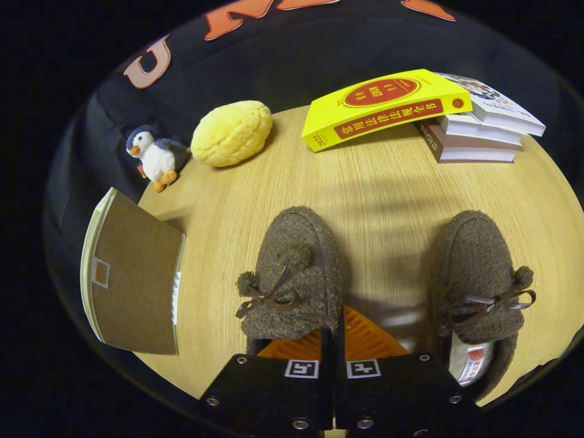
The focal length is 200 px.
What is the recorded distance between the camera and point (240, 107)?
1.006 ft

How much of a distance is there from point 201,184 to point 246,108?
21.0 cm

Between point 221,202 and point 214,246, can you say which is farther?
point 221,202

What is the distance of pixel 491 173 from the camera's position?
0.166 metres

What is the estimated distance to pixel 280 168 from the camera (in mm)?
335

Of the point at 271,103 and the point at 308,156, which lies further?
the point at 271,103

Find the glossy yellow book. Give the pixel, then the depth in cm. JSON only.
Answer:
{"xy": [384, 106], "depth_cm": 21.2}

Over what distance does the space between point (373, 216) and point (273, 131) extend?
1.103ft

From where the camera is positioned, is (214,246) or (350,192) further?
(214,246)

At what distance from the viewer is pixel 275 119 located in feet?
1.522

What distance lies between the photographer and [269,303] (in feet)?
0.387

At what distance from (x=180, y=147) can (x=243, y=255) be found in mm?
460

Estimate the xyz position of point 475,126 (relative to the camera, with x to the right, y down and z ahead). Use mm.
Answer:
(242, -158, 159)

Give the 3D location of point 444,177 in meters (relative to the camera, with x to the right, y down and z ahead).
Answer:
(0.196, -0.067, 0.201)

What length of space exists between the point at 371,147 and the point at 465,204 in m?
0.176

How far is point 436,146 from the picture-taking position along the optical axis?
0.211m

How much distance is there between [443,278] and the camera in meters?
0.112

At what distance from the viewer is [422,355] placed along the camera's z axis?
53mm
